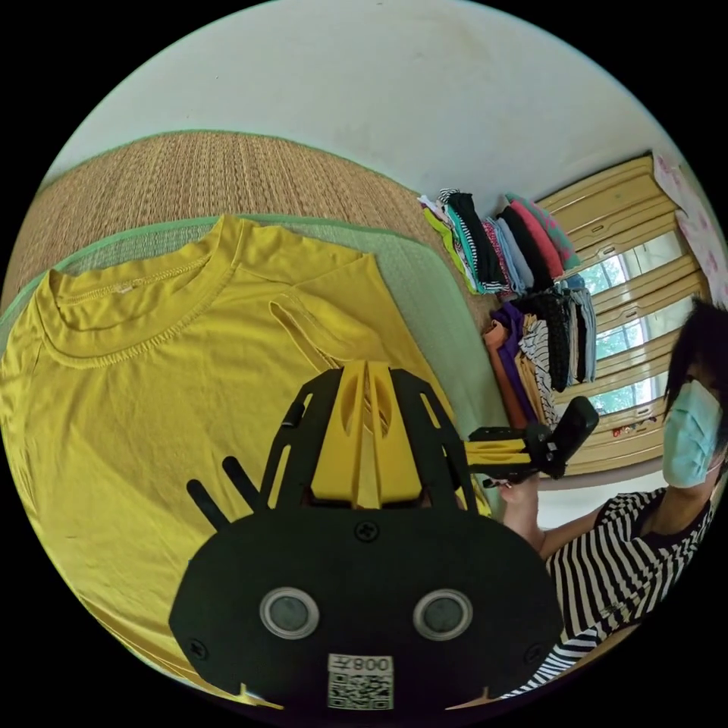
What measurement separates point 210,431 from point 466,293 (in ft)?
1.781

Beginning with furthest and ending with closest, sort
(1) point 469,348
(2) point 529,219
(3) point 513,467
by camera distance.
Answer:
(2) point 529,219 → (1) point 469,348 → (3) point 513,467

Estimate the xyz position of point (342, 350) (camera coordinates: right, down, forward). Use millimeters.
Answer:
(-22, -17, 192)

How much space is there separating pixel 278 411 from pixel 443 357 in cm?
24.5

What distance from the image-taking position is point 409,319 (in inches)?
10.95

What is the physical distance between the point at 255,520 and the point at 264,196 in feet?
0.951

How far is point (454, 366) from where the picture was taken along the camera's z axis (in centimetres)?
32.4

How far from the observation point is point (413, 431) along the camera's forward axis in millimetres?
80

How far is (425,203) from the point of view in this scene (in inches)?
17.88

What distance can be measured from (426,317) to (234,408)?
275mm

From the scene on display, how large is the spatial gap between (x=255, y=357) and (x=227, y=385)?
0.098ft

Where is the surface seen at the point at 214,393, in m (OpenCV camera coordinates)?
(-0.102, 0.016, 0.121)

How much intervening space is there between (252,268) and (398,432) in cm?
17.7

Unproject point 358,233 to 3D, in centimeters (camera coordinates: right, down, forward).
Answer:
(-1.2, -19.1, 26.4)

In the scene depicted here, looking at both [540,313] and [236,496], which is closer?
[236,496]

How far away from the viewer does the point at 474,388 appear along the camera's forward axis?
35.0cm

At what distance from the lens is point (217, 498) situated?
0.101 meters

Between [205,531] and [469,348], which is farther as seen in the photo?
[469,348]

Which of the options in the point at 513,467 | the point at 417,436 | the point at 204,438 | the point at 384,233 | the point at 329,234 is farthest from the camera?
the point at 384,233

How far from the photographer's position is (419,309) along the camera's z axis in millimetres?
302

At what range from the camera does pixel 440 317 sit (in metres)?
0.335

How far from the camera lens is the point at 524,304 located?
597mm

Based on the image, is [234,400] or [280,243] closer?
[234,400]
